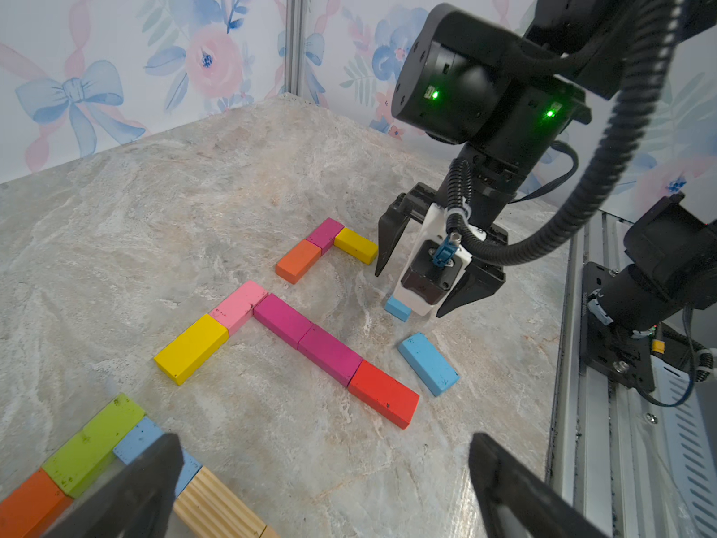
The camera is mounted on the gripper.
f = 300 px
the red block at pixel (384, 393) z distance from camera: 28cm
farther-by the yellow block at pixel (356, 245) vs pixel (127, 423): 20cm
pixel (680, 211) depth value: 34cm
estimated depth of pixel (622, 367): 36cm
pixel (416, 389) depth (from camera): 30cm
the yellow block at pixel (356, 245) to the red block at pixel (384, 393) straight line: 19cm
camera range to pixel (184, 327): 29cm
